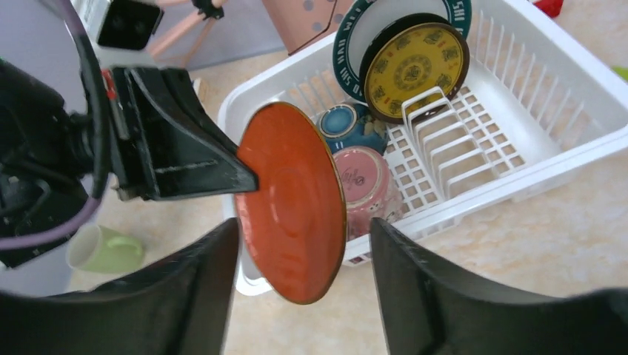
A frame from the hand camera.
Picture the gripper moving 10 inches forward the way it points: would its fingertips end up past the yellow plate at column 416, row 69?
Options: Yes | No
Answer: No
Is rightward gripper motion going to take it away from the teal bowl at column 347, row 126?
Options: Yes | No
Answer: No
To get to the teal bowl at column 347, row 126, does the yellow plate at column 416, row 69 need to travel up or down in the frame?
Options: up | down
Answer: down
